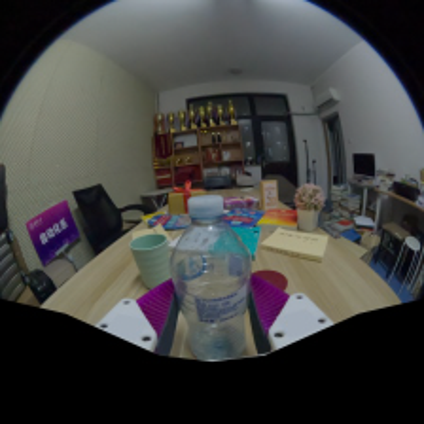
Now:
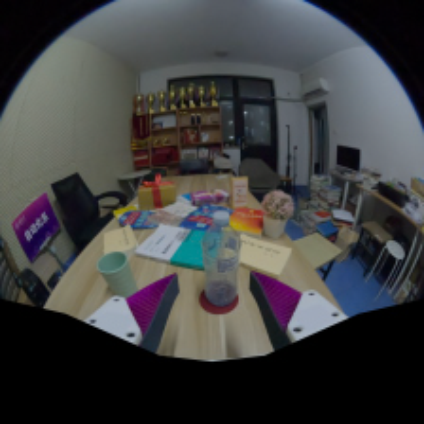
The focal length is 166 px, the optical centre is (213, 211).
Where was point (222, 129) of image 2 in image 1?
[242, 148]
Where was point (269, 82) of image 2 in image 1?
[283, 97]
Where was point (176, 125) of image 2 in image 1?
[198, 144]
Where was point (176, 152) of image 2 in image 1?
[199, 171]
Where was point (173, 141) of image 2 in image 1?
[195, 159]
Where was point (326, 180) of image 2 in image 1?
[346, 190]
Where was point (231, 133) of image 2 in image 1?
[250, 154]
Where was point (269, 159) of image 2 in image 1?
[290, 175]
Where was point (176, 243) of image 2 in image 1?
[213, 237]
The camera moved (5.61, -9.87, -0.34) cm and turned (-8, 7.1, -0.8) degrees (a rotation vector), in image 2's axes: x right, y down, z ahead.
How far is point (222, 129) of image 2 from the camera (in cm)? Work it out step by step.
Match in image 1: (242, 148)
Lens distortion: too large to triangulate
Depth ≈ 322.1 cm
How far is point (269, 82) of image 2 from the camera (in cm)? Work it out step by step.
Match in image 1: (283, 97)
Lens distortion: too large to triangulate
Depth ≈ 273.3 cm
